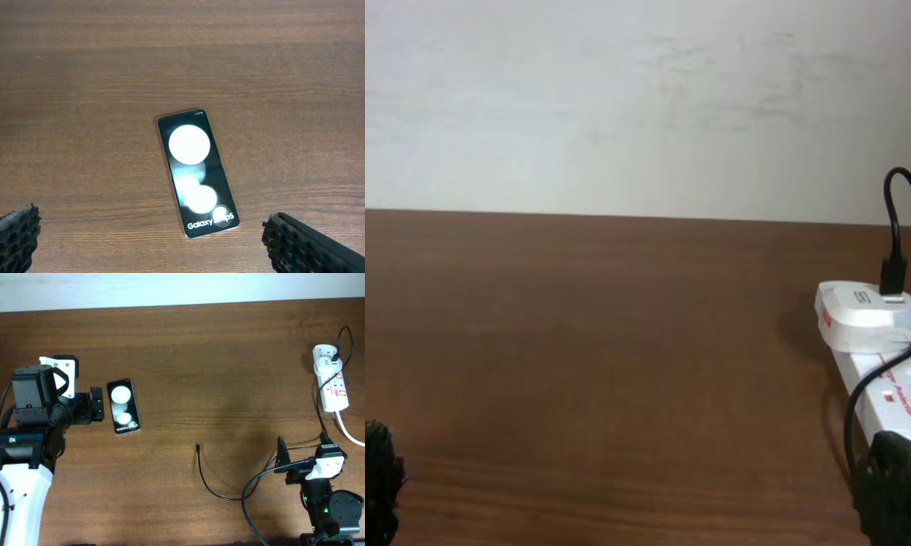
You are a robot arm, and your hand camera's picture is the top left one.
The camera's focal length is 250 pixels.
How far in front of the end effector tip, along its axis, is the phone seen at (x=197, y=174), in cm? Return JSON. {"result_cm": 20.0}
How far left/right must the TCP travel to sit in line with the phone seen at (x=197, y=174), in cm? Return JSON. Count right as positive. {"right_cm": 5.3}
